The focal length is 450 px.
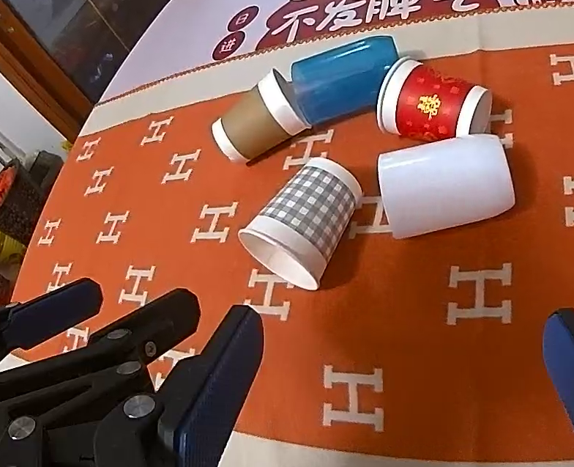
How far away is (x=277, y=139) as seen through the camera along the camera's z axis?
454 mm

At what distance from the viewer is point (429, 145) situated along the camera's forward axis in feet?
1.05

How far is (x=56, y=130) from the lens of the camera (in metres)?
1.50

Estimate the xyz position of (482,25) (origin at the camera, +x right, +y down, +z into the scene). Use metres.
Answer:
(0.210, -0.236, 0.431)

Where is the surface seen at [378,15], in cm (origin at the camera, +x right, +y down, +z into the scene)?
(10.8, -28.4, 52.7)

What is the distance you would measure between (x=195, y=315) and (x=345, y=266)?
21.1 cm

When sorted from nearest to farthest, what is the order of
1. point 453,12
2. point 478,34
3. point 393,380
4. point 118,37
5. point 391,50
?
point 393,380 → point 391,50 → point 478,34 → point 453,12 → point 118,37

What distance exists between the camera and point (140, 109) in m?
0.69

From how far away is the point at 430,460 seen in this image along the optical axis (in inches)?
10.50

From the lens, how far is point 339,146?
0.44 metres

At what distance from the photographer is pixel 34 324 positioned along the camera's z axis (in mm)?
187

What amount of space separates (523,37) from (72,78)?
4.647 ft

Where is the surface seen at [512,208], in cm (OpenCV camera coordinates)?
(17.6, -1.8, 32.0)

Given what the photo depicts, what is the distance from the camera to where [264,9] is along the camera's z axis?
0.68 meters

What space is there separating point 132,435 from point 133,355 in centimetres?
6.2

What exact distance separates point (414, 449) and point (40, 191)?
169.1 cm

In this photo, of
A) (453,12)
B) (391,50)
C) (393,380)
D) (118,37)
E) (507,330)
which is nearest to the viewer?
(507,330)

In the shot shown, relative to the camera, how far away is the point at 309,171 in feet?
1.19

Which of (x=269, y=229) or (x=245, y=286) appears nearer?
(x=269, y=229)

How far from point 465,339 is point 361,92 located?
25.1 cm

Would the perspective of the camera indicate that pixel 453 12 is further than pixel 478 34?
Yes

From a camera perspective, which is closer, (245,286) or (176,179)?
(245,286)

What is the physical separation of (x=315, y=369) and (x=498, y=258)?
0.17m
